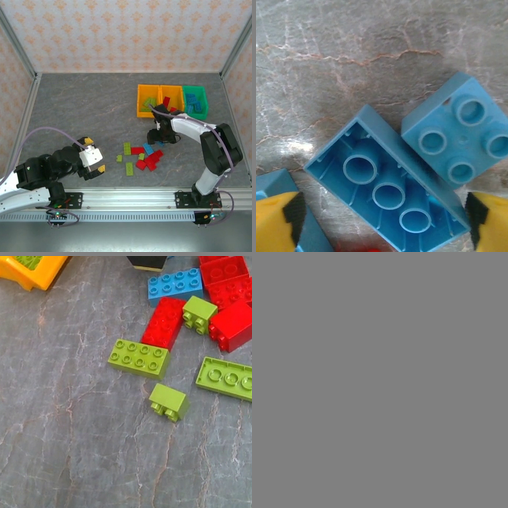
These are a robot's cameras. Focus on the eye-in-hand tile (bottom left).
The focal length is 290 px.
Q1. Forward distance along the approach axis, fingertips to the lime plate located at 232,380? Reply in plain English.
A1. Counting only the direction the gripper points, the lime plate located at 232,380 is ahead of the jaw tips by 19.0 centimetres.

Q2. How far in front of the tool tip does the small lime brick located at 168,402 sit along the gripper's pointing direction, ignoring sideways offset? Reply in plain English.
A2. The approach-axis offset between the TCP and the small lime brick located at 168,402 is 17.1 centimetres.

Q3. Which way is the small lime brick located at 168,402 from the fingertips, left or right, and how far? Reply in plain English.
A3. I need to move sideways to line up with the small lime brick located at 168,402, and the move is 5.3 centimetres right.

